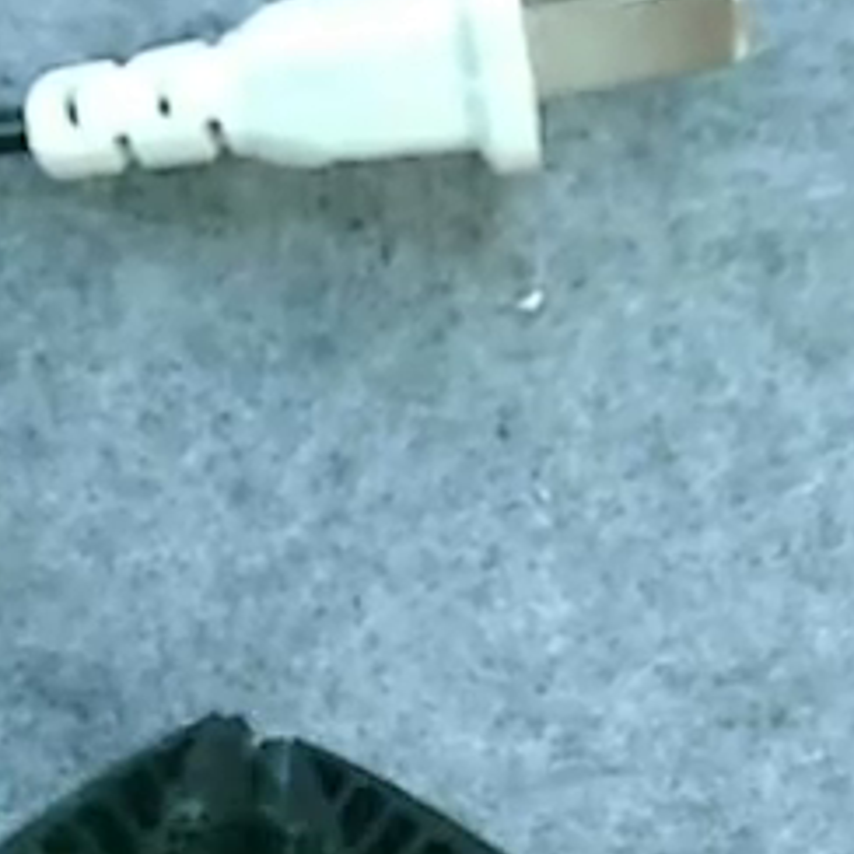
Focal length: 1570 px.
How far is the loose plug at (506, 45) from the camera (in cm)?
12.2
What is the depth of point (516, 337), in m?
0.139
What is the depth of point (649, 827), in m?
0.145
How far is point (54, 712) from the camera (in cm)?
14.2
